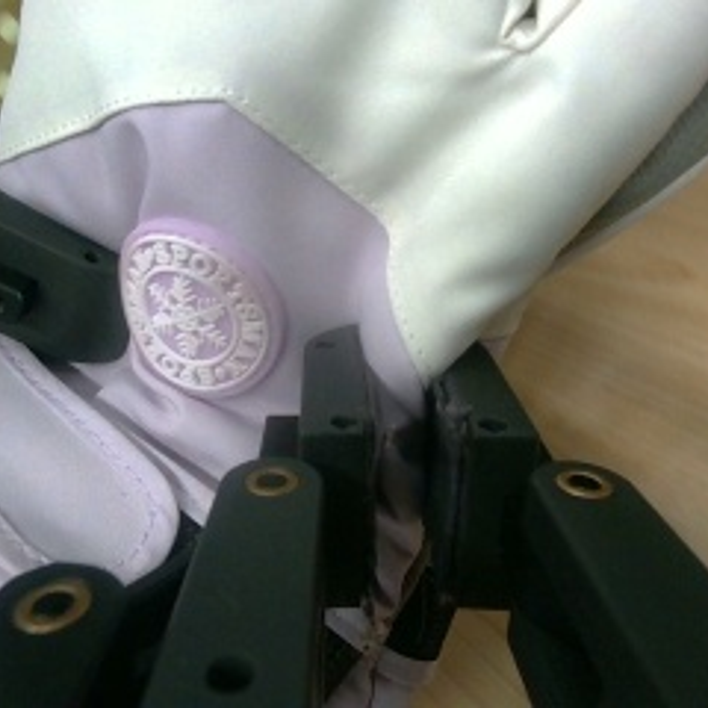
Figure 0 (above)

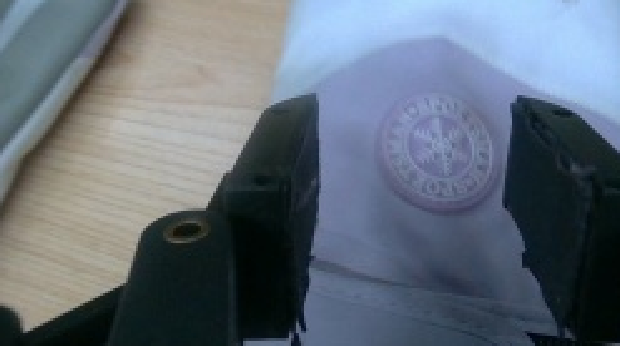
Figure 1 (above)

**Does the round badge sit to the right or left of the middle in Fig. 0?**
Left

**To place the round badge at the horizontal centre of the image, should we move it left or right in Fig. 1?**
Left

